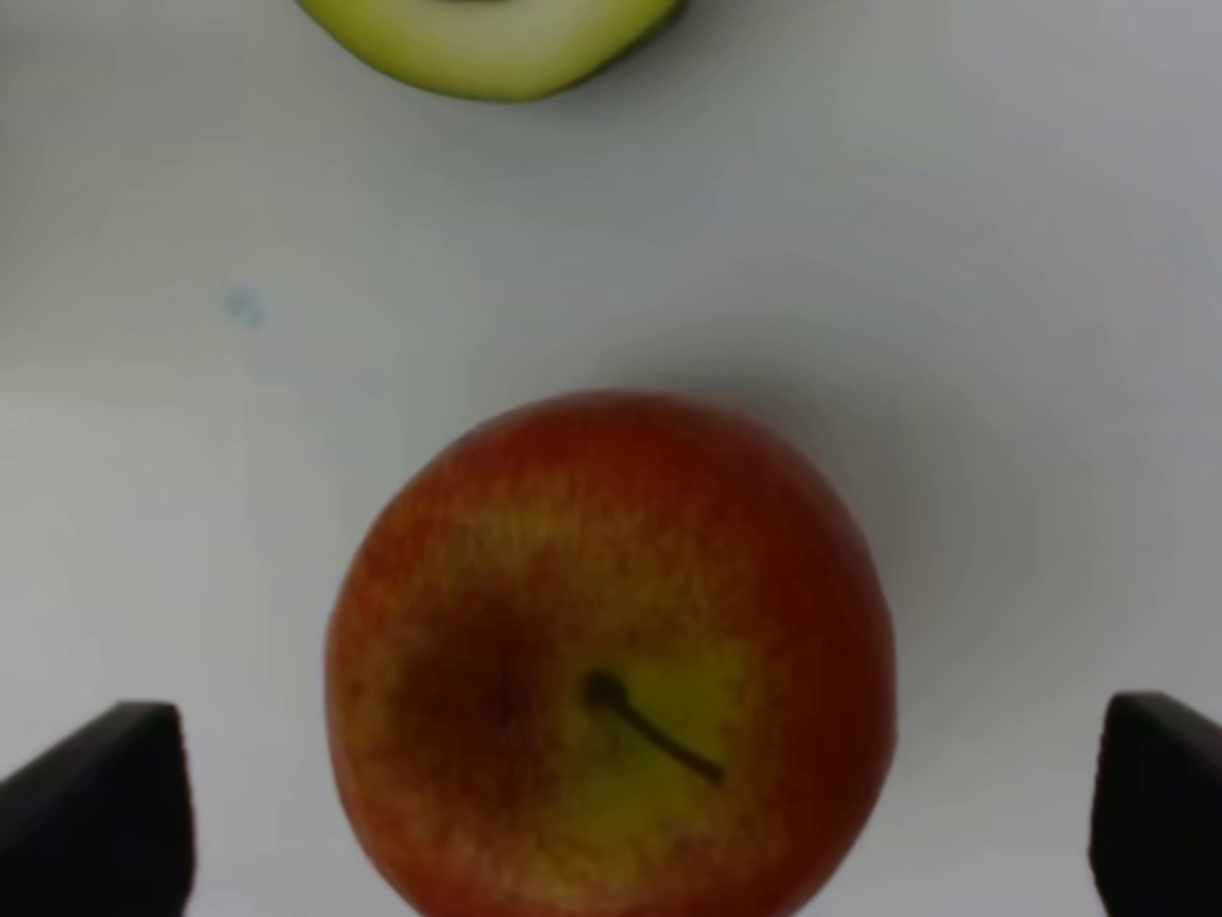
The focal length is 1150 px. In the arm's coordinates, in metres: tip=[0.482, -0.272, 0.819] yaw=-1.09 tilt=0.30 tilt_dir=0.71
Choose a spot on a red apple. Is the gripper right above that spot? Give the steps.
Red apple: pixel (608, 660)
Going straight down, the gripper lands at: (658, 701)
Offset right in the image ~ -0.007 m
Offset up in the image ~ 0.005 m
Image right, in the arm's axes = (cos(yaw), sin(yaw)) = (cos(-1.09), sin(-1.09)) = (0.462, -0.887)
Image up, in the arm's axes = (-sin(yaw), cos(yaw)) = (0.887, 0.462)
Move = offset right * image right + offset up * image up = -0.007 * (0.462, -0.887) + 0.005 * (0.887, 0.462) = (0.001, 0.009) m
New position = tip + move = (0.482, -0.272) + (0.001, 0.009) = (0.483, -0.263) m
Length of the move = sqrt(0.001**2 + 0.009**2) = 0.009 m
Lined up (within 0.02 m)? 0.009 < 0.02, so yes
